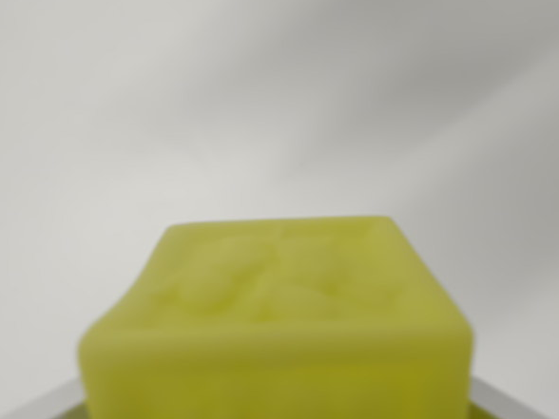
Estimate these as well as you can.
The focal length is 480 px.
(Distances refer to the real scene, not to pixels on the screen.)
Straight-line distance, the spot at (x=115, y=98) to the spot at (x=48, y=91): 39 mm.
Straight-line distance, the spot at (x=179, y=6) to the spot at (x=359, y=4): 99 mm.
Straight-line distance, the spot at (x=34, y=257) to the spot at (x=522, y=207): 311 mm.
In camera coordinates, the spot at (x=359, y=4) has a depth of 267 mm.
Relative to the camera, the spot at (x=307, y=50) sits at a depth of 274 mm.
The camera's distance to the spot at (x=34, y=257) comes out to 316 mm.
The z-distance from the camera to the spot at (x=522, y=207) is 297 mm.
